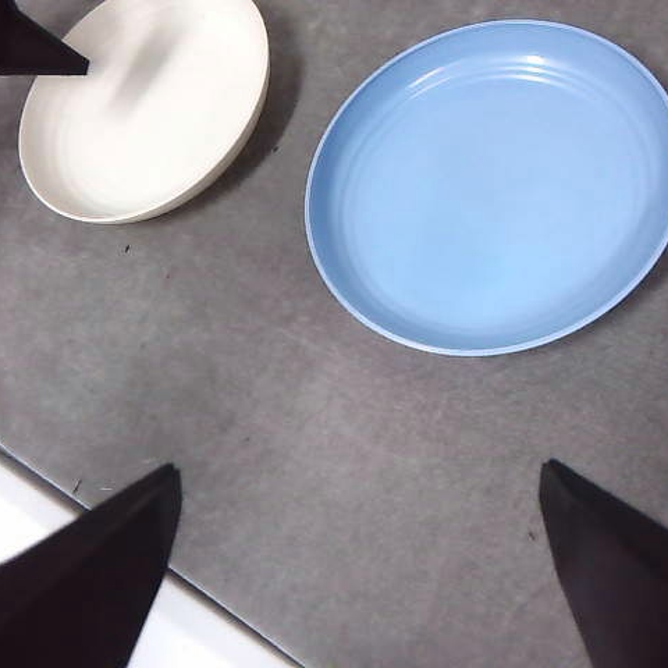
**Question:** Compared with the left side of the image, does the right side show more or less of the blue plate seen at (496, 188)? Format: JSON
**Answer:** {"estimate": "more"}

**Question:** If a marble started at the blue plate seen at (496, 188) and rolled straight toward the left edge of the photo, would it cross the photo's centre line? Format: JSON
**Answer:** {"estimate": "yes"}

